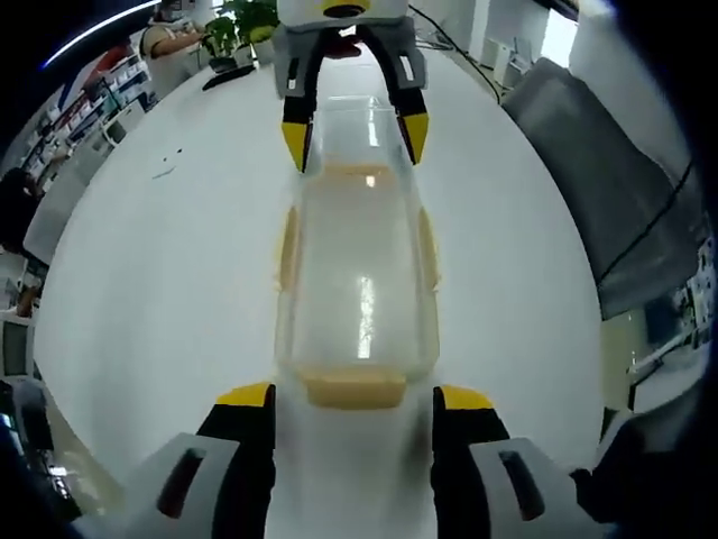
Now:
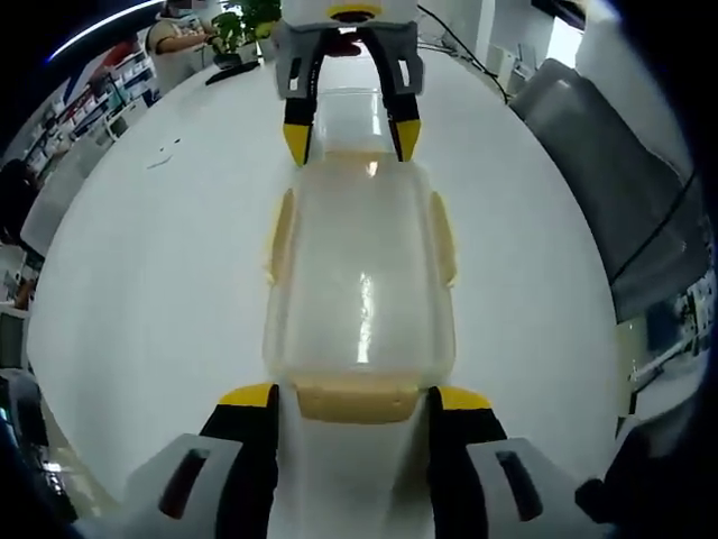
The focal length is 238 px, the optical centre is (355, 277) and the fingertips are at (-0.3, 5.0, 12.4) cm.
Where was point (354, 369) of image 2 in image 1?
[354, 363]
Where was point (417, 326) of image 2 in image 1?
[407, 326]
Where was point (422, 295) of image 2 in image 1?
[412, 298]
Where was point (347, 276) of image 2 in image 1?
[348, 282]
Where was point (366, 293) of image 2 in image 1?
[363, 297]
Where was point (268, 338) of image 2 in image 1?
[278, 338]
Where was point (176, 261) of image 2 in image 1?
[188, 268]
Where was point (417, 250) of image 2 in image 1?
[406, 260]
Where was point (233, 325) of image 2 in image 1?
[244, 326]
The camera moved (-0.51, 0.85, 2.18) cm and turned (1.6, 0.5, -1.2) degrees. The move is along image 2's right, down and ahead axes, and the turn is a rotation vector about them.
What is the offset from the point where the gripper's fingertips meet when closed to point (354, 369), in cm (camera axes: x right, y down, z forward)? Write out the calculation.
Match in image 1: (354, 363)
Lens distortion: small
With the camera's turn undone = (354, 363) rotated by (-1.6, -0.5, 1.2) degrees = (350, 371)
Shift in x = 350 - 354 = -4 px, too small to triangulate
Depth ≈ 12.5 cm
Right of the camera ≈ 0.0 cm
Down from the camera ≈ 5.1 cm
From the fingertips = (right, down, depth) - fingertips = (0.0, 5.1, 12.5) - (-0.3, 5.0, 12.4) = (0.3, 0.1, 0.1) cm
If I closed now, would that point be between the fingertips? yes
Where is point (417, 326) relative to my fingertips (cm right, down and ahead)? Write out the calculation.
Match in image 1: (407, 326)
Lens distortion: too large to triangulate
Depth ≈ 13.7 cm
Right of the camera ≈ 3.7 cm
Down from the camera ≈ 2.9 cm
From the fingertips = (right, down, depth) - fingertips = (3.7, 2.9, 13.7) - (-0.3, 5.0, 12.4) = (4.0, -2.1, 1.3) cm
If I closed now, would that point be between the fingertips? no
